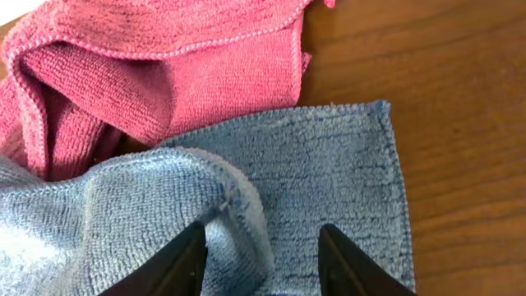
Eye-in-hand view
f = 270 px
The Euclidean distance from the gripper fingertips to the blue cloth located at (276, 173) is 3 centimeters.
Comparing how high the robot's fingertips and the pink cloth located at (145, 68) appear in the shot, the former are lower.
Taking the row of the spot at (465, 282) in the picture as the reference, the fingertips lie above it.
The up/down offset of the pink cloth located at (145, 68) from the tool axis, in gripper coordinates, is 5 centimeters up.
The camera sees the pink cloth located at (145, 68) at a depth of 14 centimeters.
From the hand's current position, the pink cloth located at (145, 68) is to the left.
